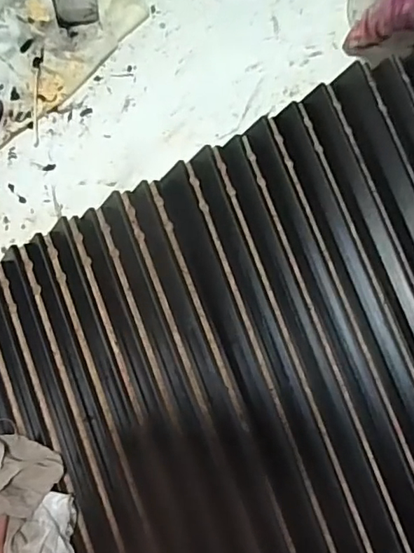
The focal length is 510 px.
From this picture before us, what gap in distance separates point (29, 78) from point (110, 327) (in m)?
0.239

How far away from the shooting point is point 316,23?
440 millimetres

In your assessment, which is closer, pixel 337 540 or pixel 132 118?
pixel 337 540

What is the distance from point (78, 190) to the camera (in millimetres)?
430

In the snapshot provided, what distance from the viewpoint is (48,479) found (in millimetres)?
316

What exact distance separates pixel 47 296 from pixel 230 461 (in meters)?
0.178

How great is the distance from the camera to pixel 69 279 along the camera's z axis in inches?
14.78

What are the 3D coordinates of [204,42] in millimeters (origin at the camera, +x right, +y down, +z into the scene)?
(-5, -188, 447)

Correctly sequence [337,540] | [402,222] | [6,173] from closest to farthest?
1. [337,540]
2. [402,222]
3. [6,173]

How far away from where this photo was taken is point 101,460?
344 millimetres

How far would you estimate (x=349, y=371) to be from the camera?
13.39 inches

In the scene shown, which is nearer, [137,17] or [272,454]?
[272,454]

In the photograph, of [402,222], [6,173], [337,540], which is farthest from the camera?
[6,173]

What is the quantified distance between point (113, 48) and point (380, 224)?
0.264 meters

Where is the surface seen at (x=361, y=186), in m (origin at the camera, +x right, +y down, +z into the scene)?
(0.102, -0.057, 0.366)

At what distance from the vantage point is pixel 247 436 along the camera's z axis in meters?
0.338

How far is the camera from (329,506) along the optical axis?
1.057 ft

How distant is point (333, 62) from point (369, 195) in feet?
0.433

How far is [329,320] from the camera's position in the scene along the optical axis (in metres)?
0.349

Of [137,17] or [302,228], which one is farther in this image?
[137,17]

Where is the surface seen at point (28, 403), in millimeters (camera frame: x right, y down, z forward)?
(-133, 95, 357)

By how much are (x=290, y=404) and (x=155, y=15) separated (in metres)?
0.341

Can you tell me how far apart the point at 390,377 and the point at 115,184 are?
25.7 cm
